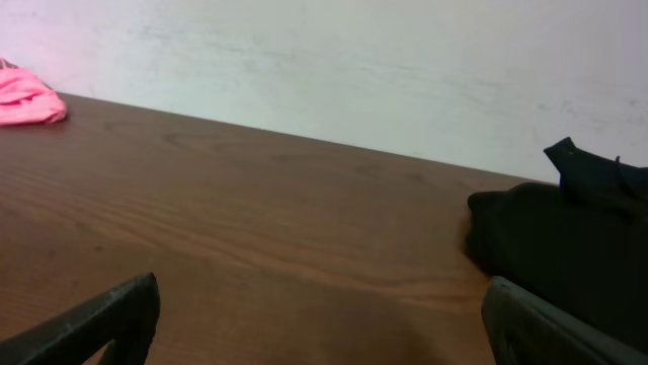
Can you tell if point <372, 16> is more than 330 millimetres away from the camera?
Yes

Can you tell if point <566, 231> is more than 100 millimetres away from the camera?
Yes

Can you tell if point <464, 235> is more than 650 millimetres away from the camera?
No

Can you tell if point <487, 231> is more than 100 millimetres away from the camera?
Yes

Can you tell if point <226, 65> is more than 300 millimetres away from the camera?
Yes

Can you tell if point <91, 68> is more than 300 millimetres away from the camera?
Yes

